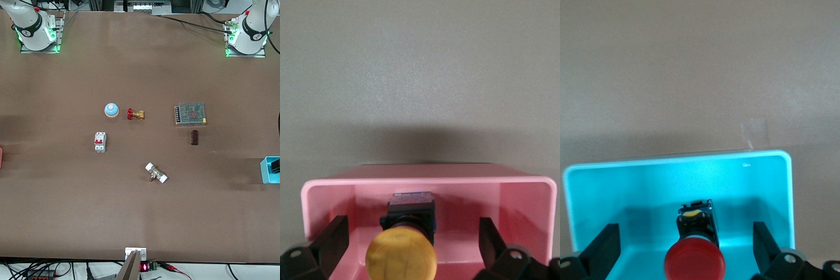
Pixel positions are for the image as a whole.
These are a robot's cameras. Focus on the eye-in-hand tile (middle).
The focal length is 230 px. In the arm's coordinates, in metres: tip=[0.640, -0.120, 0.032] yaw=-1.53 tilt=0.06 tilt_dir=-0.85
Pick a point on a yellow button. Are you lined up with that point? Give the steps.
Yellow button: pixel (402, 254)
Going straight down, the gripper lands at: (415, 223)
Error right in the image ≈ -0.006 m
Error up in the image ≈ 0.005 m, after correcting for the viewing angle (in raw pixels, the point is below the landing spot)
Image right, in the arm's axes = (cos(yaw), sin(yaw)) = (cos(-1.53), sin(-1.53)) = (0.041, -0.999)
Image up, in the arm's axes = (-sin(yaw), cos(yaw)) = (0.999, 0.041)
Move = error right × image right + error up × image up = -0.006 × (0.041, -0.999) + 0.005 × (0.999, 0.041) = (0.005, 0.006) m
New position = tip + move = (0.640, -0.120) + (0.005, 0.006) = (0.645, -0.114) m
Length of the move = √(0.005² + 0.006²) = 0.008 m
Lined up (within 0.02 m)? 0.008 < 0.02, so yes
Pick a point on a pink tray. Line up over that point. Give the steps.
Pink tray: pixel (429, 181)
Going straight down, the gripper lands at: (415, 223)
Error right in the image ≈ 0.010 m
Error up in the image ≈ 0.039 m
Image right, in the arm's axes = (cos(yaw), sin(yaw)) = (cos(-1.53), sin(-1.53)) = (0.041, -0.999)
Image up, in the arm's axes = (-sin(yaw), cos(yaw)) = (0.999, 0.041)
Move = error right × image right + error up × image up = 0.010 × (0.041, -0.999) + 0.039 × (0.999, 0.041) = (0.039, -0.008) m
New position = tip + move = (0.640, -0.120) + (0.039, -0.008) = (0.679, -0.128) m
Length of the move = √(0.039² + (-0.008)²) = 0.040 m
Lined up already (within 0.02 m)? 0.040 ≥ 0.02, so no
